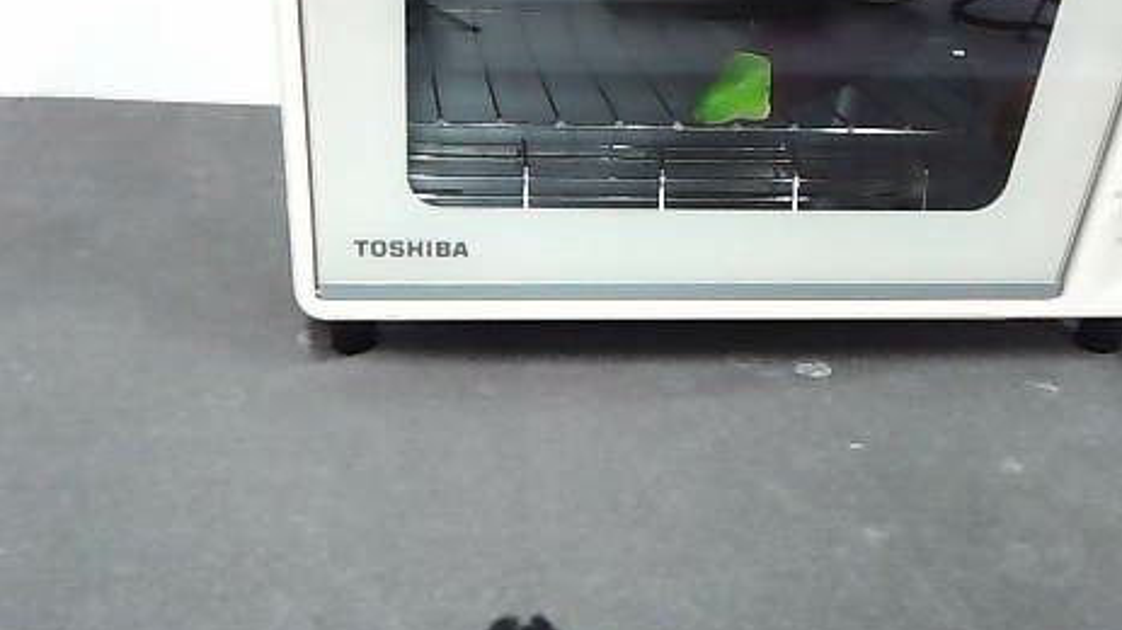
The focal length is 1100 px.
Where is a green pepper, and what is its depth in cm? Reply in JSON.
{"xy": [737, 86], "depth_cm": 38.5}
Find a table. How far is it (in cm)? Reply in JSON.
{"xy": [20, 480], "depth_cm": 36.1}
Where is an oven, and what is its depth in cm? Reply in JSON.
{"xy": [330, 90], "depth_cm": 36.4}
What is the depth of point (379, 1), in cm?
35.1
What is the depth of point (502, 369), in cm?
43.7
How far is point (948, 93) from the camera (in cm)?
39.4
